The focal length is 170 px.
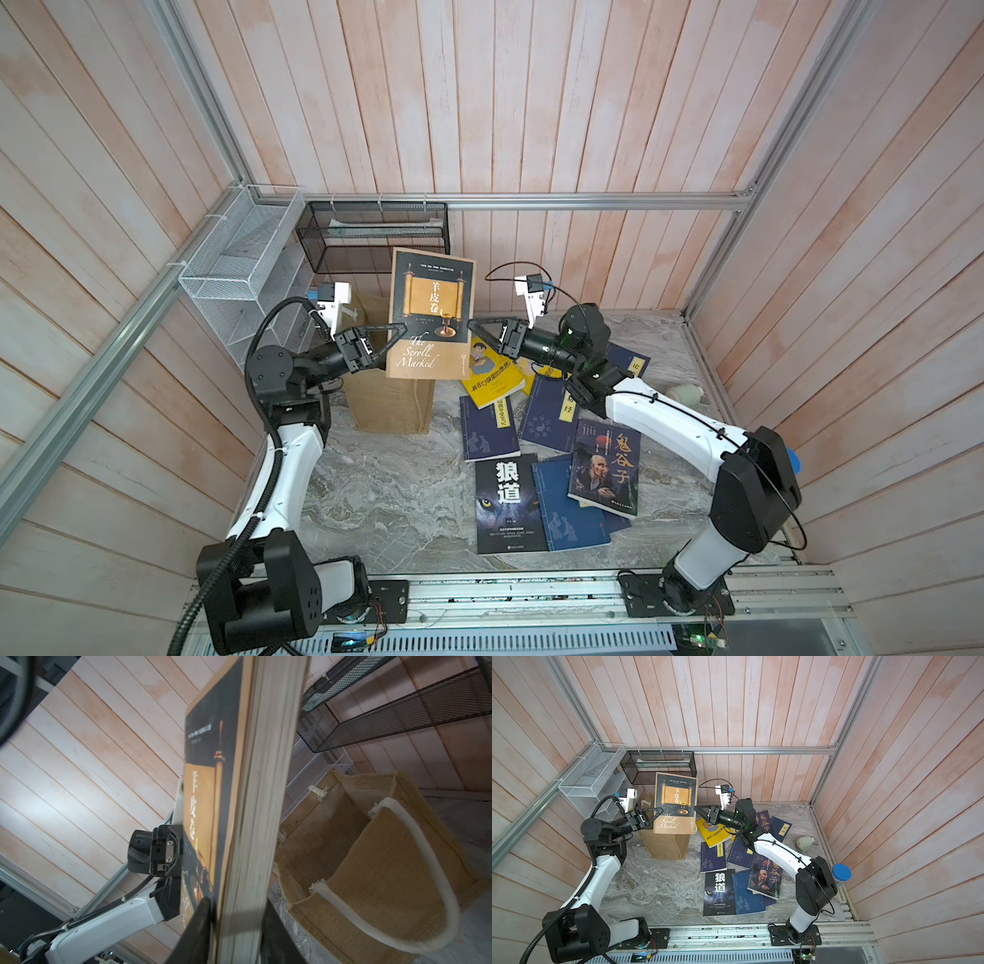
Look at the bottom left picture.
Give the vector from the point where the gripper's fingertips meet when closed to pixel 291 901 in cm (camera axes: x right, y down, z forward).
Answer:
(7.8, 7.4, 15.2)

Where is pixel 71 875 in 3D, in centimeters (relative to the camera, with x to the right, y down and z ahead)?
(-55.5, 21.2, 57.8)

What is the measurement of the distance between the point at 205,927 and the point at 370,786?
1.103 ft

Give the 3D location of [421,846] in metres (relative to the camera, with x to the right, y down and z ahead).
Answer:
(0.229, 0.044, 0.213)

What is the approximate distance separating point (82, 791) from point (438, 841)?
0.835 meters

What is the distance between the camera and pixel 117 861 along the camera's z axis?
1.944ft

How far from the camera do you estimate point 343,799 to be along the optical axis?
1.270 feet

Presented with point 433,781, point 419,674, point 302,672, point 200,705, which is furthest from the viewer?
point 433,781

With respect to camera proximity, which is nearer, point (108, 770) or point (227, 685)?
point (227, 685)

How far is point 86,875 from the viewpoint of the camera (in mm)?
585

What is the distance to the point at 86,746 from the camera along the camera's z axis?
1.731ft

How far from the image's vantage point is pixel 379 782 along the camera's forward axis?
267 mm

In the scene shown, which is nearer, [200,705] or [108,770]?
[200,705]

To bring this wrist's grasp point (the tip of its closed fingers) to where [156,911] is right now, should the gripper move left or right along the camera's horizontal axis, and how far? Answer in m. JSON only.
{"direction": "left", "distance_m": 0.131}

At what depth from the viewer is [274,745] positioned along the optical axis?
2.44 inches

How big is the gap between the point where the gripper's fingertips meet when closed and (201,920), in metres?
0.026

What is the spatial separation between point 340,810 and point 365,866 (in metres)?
0.162

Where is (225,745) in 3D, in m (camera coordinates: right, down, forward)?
(-0.005, -0.026, 0.077)

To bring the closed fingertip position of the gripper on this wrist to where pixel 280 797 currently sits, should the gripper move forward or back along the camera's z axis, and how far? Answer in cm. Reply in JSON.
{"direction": "back", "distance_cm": 2.9}

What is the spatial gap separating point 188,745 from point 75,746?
582mm

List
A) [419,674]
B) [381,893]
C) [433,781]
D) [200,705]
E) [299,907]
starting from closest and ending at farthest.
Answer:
1. [200,705]
2. [299,907]
3. [381,893]
4. [419,674]
5. [433,781]

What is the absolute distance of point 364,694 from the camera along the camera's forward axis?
1.442 ft

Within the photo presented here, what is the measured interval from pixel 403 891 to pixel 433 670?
1.228 feet

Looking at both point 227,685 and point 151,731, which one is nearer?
point 227,685

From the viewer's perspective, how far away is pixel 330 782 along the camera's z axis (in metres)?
0.388

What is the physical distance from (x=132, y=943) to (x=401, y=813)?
862 millimetres

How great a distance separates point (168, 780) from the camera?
57.6cm
